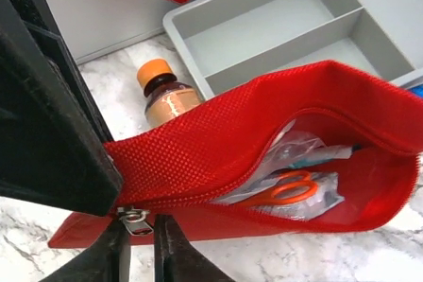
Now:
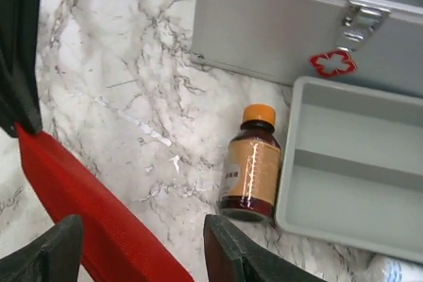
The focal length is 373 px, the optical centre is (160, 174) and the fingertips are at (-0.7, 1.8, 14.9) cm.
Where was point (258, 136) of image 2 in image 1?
[165, 90]
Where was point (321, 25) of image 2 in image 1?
out of view
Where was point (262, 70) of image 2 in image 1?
[129, 34]
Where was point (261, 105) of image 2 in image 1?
[148, 62]
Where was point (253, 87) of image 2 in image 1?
[132, 56]
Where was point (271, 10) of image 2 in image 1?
out of view
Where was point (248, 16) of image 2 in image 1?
out of view
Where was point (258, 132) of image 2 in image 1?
[163, 87]
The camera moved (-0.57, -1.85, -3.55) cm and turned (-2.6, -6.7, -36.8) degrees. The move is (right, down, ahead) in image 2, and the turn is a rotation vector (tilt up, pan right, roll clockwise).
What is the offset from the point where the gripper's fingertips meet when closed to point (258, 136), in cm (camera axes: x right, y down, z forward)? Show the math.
In image 1: (165, 90)
Lens distortion: small
Without the rotation = (165, 90) rotated by (2.6, 6.7, 36.8) degrees = (262, 106)
Disparity in y = 106 - 136 = -30 px
Pixels from centre = 106 - 174 = -68 px
Depth = (focal length · move down - pixels from centre · move ahead) / disparity = (373 · (-1.85) - (-68) · (-3.55)) / (-30) = (-690.05 - 241.4) / (-30) = -931.45 / (-30) = 31.0 cm
Right of the camera = (x - centre x) · depth / focal length = (258 - 160) · 31.0 / 373 = 8.1 cm
Down from the camera = (y - centre y) · depth / focal length = (136 - 174) · 31.0 / 373 = -3.2 cm
Offset = (right, down, depth) - fingertips = (8.1, -3.2, 31.0) - (-0.7, 1.8, 14.9) = (8.8, -5.0, 16.1) cm
Is that point where the fingertips would close? no
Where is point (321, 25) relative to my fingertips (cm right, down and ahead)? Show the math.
In image 1: out of view, so can't triangulate
Depth ≈ 28.3 cm
Right of the camera ≈ 12.4 cm
Down from the camera ≈ -11.5 cm
Offset = (right, down, depth) - fingertips = (12.4, -11.5, 28.3) - (-0.7, 1.8, 14.9) = (13.1, -13.3, 13.4) cm
Is that point where the fingertips would close? no
